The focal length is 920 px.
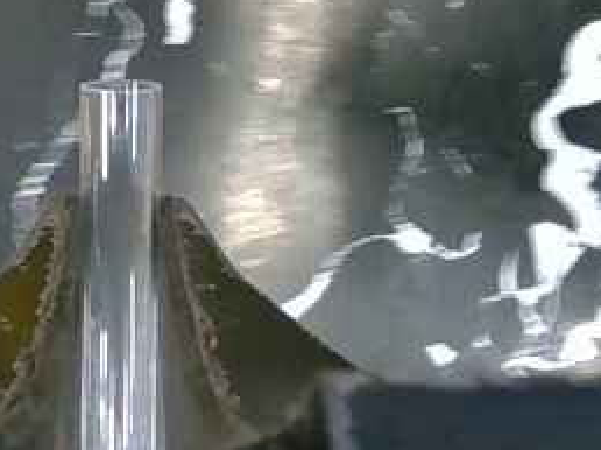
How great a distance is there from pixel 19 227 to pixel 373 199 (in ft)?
0.31

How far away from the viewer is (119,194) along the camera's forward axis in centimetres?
14.1

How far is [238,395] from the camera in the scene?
0.07 meters

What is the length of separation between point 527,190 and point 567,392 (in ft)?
0.51

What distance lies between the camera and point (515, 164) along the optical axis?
0.19 m

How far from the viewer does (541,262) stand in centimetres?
19.3

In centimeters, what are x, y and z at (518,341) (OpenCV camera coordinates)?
(4.3, 2.3, 20.0)

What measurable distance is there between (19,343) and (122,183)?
57 millimetres

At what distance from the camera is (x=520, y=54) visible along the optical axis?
18.1cm

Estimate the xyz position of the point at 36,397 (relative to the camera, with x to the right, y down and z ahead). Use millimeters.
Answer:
(-21, 14, 72)

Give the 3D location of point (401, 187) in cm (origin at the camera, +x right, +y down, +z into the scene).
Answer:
(2.0, -0.8, 19.7)

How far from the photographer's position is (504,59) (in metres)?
0.18

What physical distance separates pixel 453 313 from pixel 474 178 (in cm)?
3.0

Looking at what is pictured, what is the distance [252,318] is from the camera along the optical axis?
96 millimetres

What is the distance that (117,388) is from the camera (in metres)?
0.15

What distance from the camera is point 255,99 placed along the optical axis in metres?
0.20
